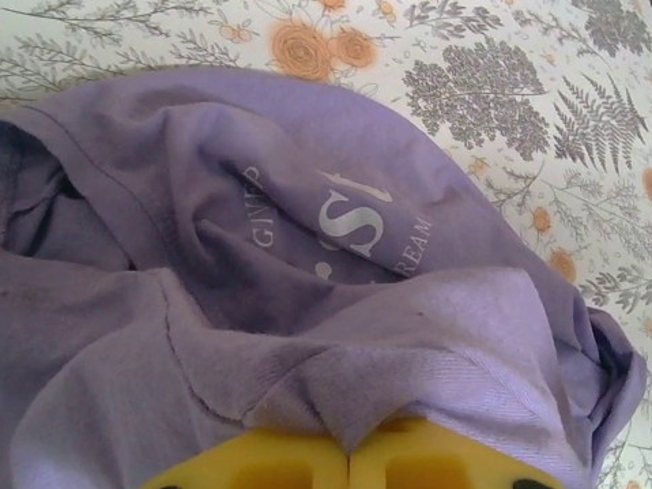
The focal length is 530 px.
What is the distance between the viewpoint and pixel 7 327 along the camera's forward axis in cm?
17.7

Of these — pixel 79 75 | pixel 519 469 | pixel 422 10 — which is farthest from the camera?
pixel 422 10

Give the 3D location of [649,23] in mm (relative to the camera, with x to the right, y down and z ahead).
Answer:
(358, -244, 567)

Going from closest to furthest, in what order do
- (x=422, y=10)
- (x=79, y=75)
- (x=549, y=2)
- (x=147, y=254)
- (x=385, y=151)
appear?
1. (x=147, y=254)
2. (x=79, y=75)
3. (x=385, y=151)
4. (x=422, y=10)
5. (x=549, y=2)

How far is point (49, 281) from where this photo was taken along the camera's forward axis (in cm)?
19.0

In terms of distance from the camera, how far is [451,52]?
1.296ft

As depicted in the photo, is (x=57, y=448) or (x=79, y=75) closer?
(x=57, y=448)

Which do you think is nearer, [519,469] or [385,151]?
[519,469]

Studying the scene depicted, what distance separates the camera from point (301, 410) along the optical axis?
0.079 meters

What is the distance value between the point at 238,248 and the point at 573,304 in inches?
7.49

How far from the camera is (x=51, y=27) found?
0.258 m

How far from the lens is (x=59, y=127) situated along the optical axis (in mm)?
219

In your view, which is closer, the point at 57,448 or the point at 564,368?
the point at 57,448

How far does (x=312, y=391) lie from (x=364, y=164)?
22.7cm

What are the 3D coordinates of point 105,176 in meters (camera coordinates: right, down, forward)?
(-0.091, -0.028, 0.220)

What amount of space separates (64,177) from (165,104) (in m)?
0.061

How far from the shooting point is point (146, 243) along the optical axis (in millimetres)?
218

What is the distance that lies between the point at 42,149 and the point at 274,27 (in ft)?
0.534

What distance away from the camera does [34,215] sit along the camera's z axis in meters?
0.215

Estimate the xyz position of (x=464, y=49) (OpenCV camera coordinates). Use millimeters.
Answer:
(108, -151, 403)

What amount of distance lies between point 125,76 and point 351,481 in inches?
9.48

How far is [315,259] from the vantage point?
10.14 inches
